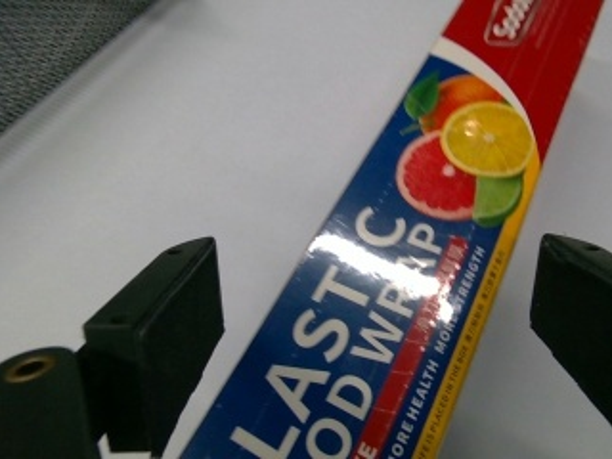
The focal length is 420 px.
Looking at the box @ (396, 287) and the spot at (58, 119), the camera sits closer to the box @ (396, 287).
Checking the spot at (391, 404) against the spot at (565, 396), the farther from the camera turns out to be the spot at (565, 396).
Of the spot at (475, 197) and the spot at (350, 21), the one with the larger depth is the spot at (350, 21).
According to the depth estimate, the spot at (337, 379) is 97 millimeters from the camera.
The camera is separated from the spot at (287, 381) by 98 millimeters.
